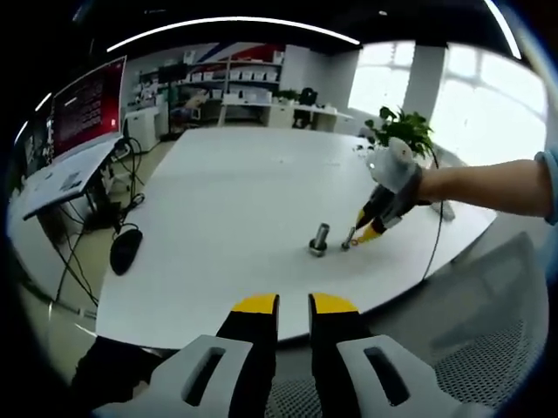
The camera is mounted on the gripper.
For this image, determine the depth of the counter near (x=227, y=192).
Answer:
487 mm
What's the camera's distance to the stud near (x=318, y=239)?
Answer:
338 mm
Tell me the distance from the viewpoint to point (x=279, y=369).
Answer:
183 mm
